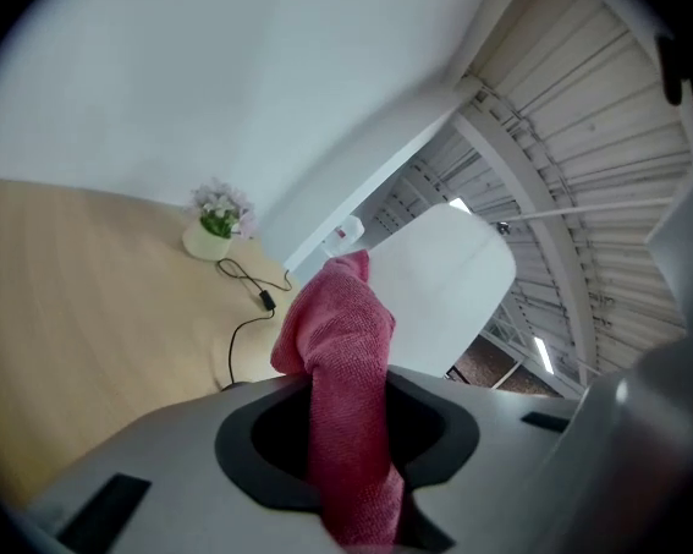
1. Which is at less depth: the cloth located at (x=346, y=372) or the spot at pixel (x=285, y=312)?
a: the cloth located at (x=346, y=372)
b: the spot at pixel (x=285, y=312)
a
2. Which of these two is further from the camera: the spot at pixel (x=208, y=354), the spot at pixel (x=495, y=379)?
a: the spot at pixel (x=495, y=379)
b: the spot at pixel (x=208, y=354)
a
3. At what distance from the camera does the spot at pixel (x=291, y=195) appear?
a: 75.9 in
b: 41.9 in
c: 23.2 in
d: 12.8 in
b
